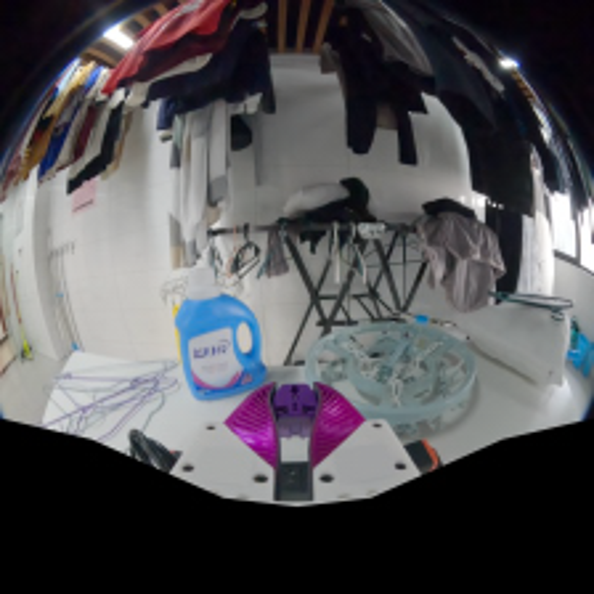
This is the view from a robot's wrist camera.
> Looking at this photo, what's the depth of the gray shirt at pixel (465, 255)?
84.5 cm
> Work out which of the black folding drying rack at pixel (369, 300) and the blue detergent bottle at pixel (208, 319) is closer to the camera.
The blue detergent bottle
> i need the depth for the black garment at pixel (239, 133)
98.7 cm
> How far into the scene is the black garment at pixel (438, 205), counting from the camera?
108.4 cm
